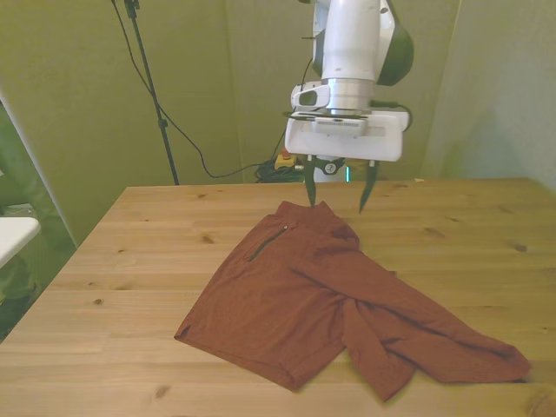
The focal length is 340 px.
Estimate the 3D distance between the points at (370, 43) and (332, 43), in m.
0.06
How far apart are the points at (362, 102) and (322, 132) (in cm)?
8.1
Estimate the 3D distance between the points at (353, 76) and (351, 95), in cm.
2.9
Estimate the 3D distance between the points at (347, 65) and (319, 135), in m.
0.12
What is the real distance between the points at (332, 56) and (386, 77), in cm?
13.7
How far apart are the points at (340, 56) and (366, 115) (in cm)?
9.7
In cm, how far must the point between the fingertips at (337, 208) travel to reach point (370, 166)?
9.9
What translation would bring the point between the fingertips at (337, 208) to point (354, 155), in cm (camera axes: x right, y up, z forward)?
1.9, 8.9, -5.2
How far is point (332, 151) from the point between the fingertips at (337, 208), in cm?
10.8
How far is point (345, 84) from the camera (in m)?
0.52
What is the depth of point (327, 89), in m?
0.54
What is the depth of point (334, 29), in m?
0.51
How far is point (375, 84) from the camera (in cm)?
53.6
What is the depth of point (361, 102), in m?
0.53
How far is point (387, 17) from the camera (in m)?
0.63
